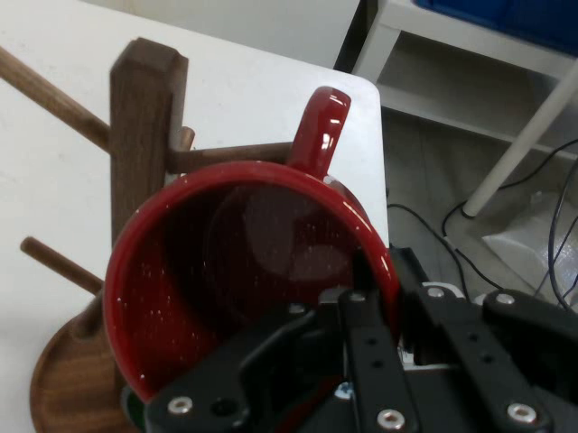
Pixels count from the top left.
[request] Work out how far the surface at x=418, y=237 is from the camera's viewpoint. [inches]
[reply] That's 52.0 inches.
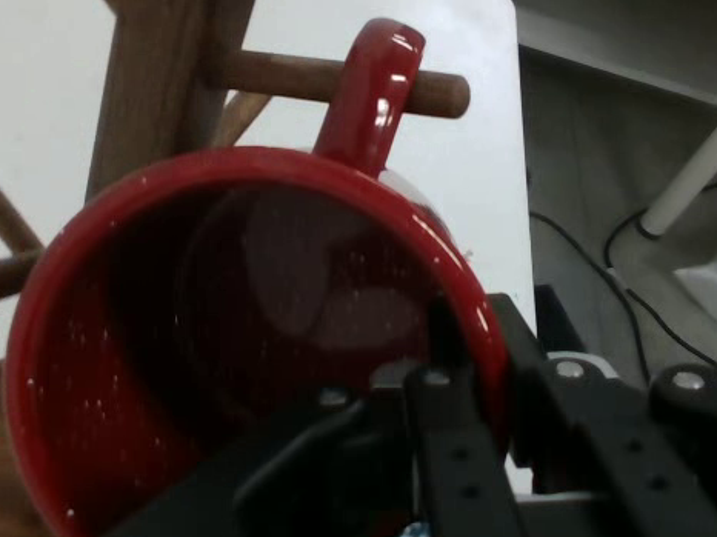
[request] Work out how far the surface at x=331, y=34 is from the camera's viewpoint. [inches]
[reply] That's 25.1 inches.
